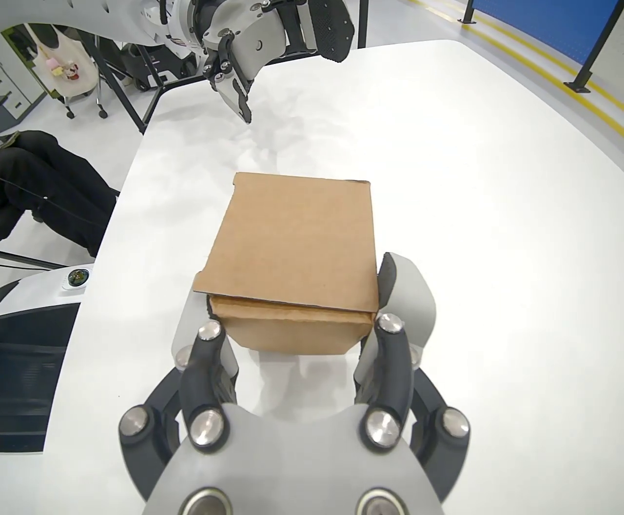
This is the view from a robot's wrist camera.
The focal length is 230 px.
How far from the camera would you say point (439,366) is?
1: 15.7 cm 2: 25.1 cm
1
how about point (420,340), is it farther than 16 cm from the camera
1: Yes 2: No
2
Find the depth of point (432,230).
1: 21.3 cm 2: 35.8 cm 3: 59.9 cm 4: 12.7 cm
1
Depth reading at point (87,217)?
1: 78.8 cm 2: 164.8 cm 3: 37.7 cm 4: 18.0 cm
1
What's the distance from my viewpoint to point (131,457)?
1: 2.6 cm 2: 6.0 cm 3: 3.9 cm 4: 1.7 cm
2
